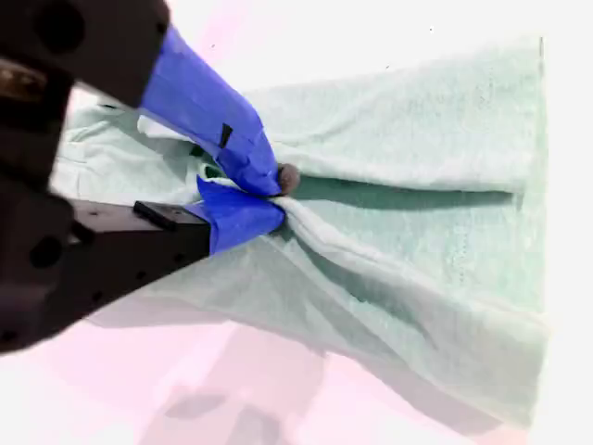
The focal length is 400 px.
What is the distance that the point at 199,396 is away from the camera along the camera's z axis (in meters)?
0.169

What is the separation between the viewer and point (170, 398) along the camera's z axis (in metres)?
0.174

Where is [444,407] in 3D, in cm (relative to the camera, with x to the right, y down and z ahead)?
(4.0, 6.7, 12.9)

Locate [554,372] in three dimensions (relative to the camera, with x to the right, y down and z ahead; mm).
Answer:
(72, 53, 125)

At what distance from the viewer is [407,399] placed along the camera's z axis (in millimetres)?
137

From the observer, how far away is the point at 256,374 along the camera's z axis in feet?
0.533

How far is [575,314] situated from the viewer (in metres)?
0.130

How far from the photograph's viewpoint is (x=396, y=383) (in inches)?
5.44

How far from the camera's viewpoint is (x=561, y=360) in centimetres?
12.6

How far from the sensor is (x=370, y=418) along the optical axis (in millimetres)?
139

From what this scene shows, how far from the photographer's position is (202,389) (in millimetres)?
170

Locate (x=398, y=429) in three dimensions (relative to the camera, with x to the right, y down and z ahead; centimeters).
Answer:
(2.7, 7.8, 13.4)
